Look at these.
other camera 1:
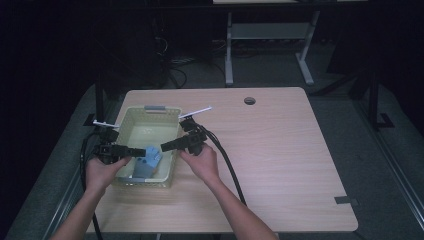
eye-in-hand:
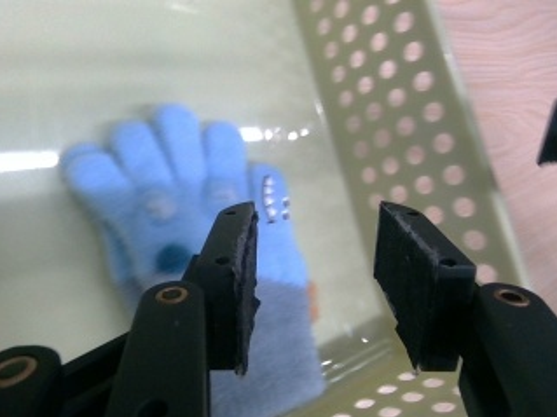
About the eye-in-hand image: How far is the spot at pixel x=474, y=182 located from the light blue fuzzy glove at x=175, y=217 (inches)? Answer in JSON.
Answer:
{"result_in": 4.9}
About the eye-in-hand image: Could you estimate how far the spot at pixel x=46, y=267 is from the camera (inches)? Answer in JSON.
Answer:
{"result_in": 5.7}
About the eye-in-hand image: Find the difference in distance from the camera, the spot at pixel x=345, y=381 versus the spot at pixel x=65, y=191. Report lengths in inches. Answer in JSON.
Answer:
{"result_in": 1.4}
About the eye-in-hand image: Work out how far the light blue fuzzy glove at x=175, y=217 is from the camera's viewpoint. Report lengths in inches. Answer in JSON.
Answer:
{"result_in": 5.8}
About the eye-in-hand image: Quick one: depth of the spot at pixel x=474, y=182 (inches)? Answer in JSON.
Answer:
{"result_in": 6.3}
